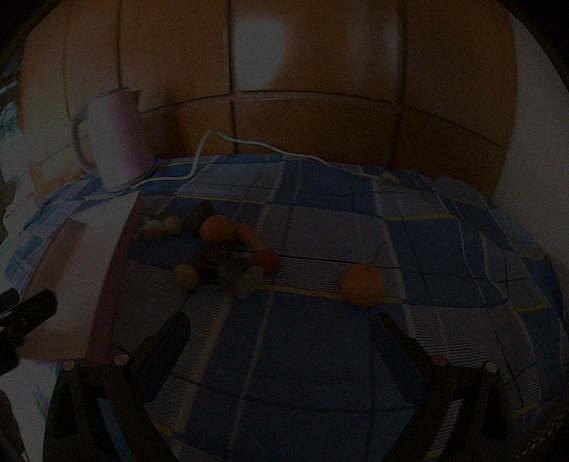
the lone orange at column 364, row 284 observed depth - 0.176 m
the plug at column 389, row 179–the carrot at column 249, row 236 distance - 0.293 m
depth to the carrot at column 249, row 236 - 0.247 m
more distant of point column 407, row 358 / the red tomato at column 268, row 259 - The red tomato at column 268, row 259
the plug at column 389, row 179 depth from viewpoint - 0.362 m
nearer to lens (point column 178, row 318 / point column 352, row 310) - Point column 178, row 318
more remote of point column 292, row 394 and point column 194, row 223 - Point column 194, row 223
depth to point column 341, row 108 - 0.403 m
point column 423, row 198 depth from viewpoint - 0.356 m
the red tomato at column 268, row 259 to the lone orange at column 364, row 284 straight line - 0.094 m
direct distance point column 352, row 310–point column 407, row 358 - 0.125 m
